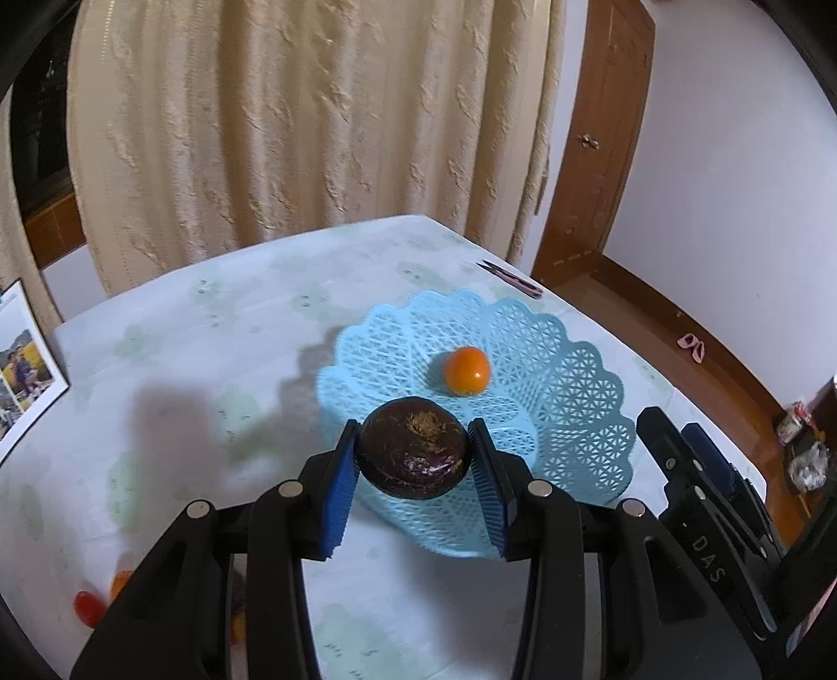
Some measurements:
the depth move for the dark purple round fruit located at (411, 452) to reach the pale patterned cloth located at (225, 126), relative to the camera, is farther
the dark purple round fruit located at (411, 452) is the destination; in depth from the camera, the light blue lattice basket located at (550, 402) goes closer
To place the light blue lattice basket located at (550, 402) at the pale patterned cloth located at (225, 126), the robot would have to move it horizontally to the left in the image.
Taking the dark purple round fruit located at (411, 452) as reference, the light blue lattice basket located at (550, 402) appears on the right side in the photo.
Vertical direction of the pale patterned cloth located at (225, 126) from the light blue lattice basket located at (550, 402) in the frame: up
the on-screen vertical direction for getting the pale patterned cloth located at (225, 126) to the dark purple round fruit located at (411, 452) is down
